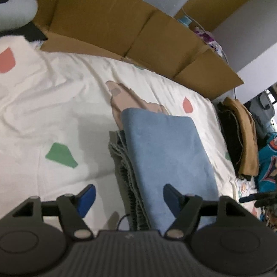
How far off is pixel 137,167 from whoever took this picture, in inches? 9 in
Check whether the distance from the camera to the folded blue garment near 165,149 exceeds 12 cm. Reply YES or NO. YES
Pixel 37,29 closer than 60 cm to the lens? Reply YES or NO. YES
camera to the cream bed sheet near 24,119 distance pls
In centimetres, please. 21 cm
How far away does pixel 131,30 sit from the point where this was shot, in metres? 0.39 m
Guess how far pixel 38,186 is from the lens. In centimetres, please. 19 cm
